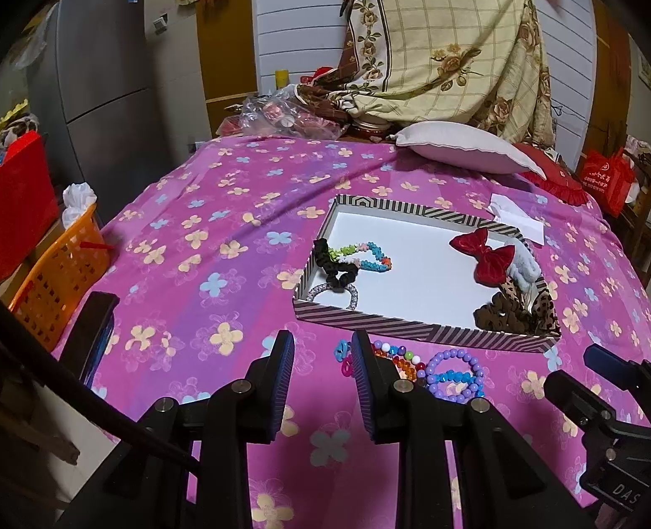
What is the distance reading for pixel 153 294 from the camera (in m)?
0.310

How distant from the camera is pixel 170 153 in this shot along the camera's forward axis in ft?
4.574

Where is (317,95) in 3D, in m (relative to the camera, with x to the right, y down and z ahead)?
(-0.033, -0.680, 0.876)

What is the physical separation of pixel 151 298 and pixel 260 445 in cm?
25.3

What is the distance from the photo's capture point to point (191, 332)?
10.68 inches

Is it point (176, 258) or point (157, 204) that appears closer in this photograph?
point (176, 258)

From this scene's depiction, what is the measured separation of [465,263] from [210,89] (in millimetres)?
1466

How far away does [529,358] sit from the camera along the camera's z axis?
0.228 m

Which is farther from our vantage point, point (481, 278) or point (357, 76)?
point (357, 76)

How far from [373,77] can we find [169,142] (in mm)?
1326

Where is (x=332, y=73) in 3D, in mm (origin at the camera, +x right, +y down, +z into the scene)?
(28, -774, 833)

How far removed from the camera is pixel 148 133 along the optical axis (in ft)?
3.189

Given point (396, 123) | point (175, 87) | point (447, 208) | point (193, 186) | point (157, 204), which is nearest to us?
point (447, 208)

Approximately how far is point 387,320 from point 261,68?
4.367ft

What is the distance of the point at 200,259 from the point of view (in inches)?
13.86

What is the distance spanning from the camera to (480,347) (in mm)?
243

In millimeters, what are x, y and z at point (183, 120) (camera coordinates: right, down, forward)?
(-884, -910, 1250)

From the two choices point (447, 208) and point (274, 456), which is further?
point (447, 208)

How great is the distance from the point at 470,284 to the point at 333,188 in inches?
12.60

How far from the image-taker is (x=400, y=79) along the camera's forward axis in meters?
0.801

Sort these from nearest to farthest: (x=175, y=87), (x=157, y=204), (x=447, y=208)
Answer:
(x=447, y=208), (x=157, y=204), (x=175, y=87)

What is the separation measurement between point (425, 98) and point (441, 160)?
45.1 cm

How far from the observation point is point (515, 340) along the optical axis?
0.720 ft
